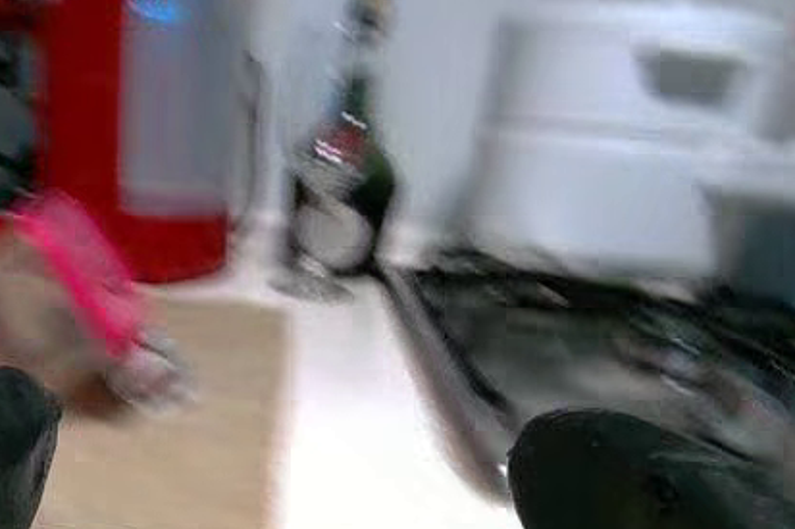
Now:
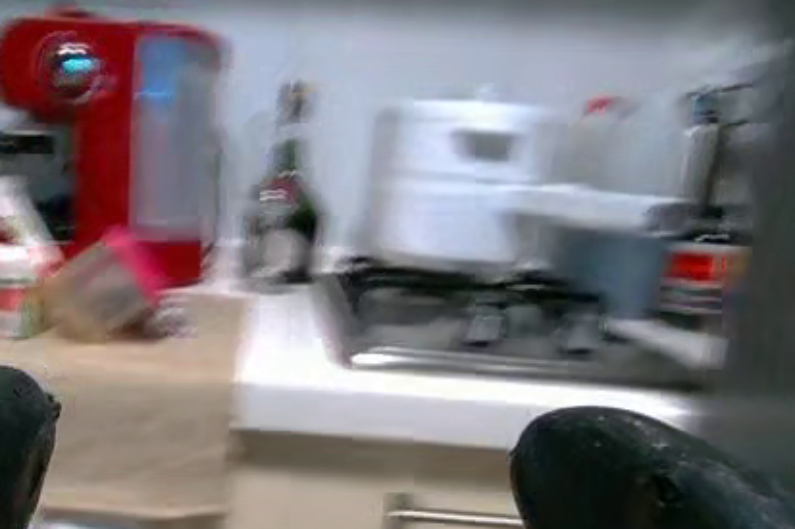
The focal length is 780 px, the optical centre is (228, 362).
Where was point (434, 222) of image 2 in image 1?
[582, 199]
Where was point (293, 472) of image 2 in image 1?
out of view
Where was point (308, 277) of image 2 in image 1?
[379, 273]
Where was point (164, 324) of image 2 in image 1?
[124, 389]
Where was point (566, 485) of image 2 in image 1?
on the gripper
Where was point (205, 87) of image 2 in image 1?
out of view
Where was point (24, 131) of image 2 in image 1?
out of view
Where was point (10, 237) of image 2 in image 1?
out of view
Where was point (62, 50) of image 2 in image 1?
out of view
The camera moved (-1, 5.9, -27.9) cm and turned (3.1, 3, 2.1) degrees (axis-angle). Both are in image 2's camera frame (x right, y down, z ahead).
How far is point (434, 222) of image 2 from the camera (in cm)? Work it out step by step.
In image 1: (582, 199)
Lens distortion: small
Without the rotation = (582, 199) rotated by (-3.1, -3, -2.1) degrees = (525, 234)
Shift in x = 525 - 434 = 91 px
Pixels from centre = 525 - 228 = 297 px
Depth = (focal length * move right - pixels from centre * move ahead) / shift = (780 * (-1) - 297 * (-27.9)) / 91 = (-780 - (-8286.3)) / 91 = 7506.3 / 91 = 82.5 cm
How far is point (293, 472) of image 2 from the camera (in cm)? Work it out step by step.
In image 1: out of view, so can't triangulate
Depth by eye: about 55.0 cm
